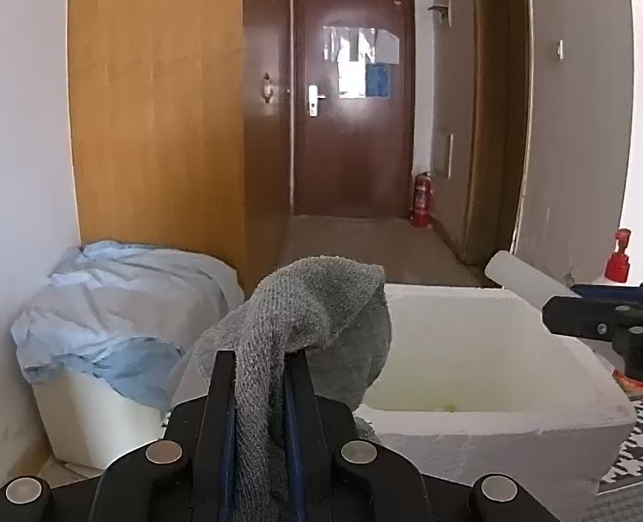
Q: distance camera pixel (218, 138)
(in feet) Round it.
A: 4
